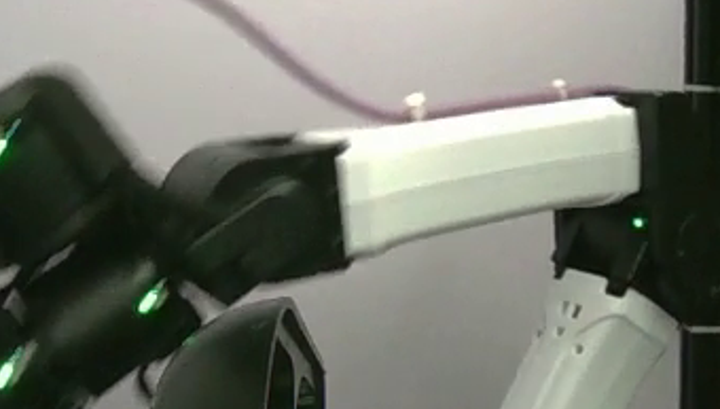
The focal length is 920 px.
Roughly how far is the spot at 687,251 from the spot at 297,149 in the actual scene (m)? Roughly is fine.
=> roughly 0.23 meters
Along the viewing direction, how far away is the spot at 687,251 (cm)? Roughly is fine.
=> roughly 50 centimeters
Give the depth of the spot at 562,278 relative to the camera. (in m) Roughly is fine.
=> roughly 0.54 meters
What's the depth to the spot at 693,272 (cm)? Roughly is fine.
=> roughly 50 centimeters
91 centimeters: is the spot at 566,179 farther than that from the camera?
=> nope
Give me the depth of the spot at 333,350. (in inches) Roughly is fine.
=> roughly 32 inches
